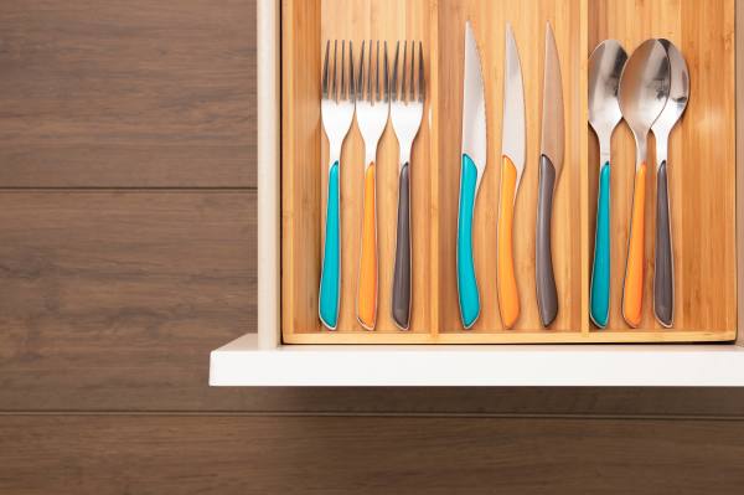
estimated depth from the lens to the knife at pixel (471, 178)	79.5cm
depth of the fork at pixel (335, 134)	80.3cm
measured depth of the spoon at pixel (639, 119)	78.9cm
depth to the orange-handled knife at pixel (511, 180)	79.8cm
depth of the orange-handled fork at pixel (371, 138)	80.3cm
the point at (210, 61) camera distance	92.1cm
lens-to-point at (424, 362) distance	69.8cm
